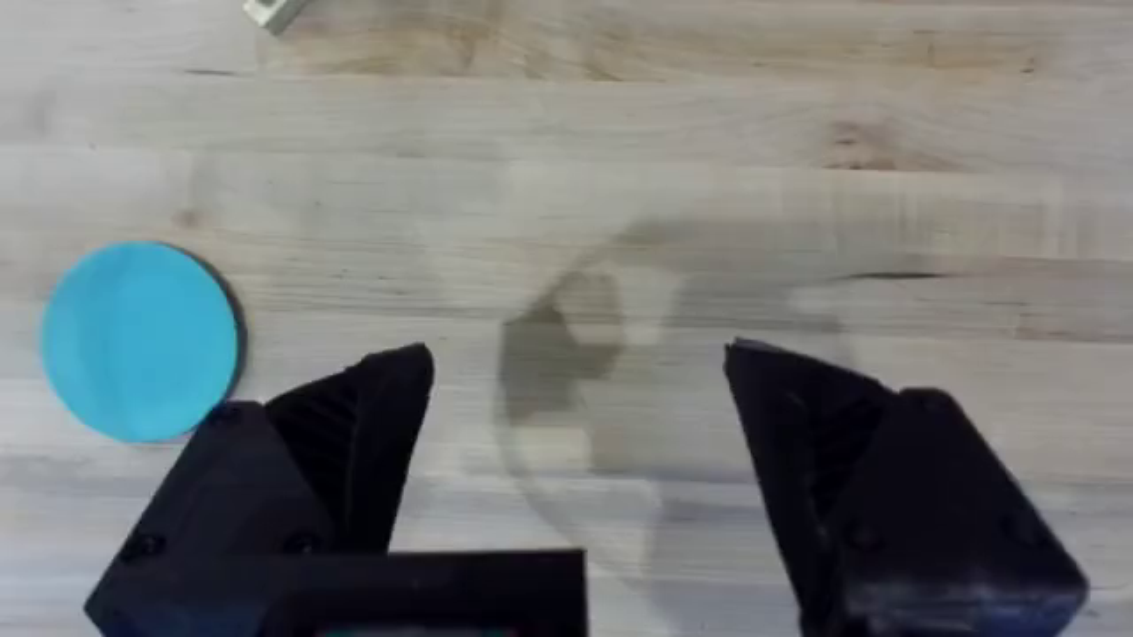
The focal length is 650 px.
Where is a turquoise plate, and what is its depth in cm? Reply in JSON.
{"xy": [140, 340], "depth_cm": 37.4}
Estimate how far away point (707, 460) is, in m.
0.368
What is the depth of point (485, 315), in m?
0.370
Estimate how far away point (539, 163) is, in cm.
36.5
